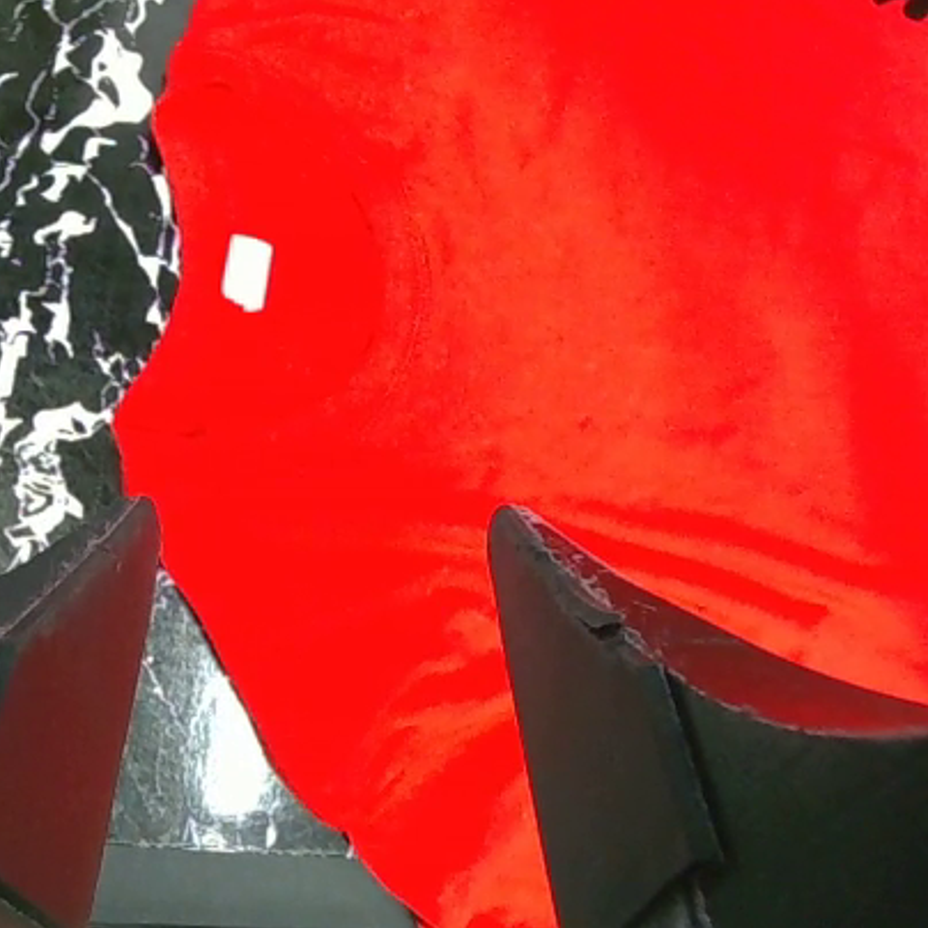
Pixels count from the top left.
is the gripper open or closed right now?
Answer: it's open
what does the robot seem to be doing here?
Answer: handling a piece of fabric
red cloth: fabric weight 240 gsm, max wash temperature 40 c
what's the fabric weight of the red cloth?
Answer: the red cloth's fabric weight is 240 gsm.
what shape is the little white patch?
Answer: it's roughly a rectangle.
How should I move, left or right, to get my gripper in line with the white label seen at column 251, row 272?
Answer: The answer is left.
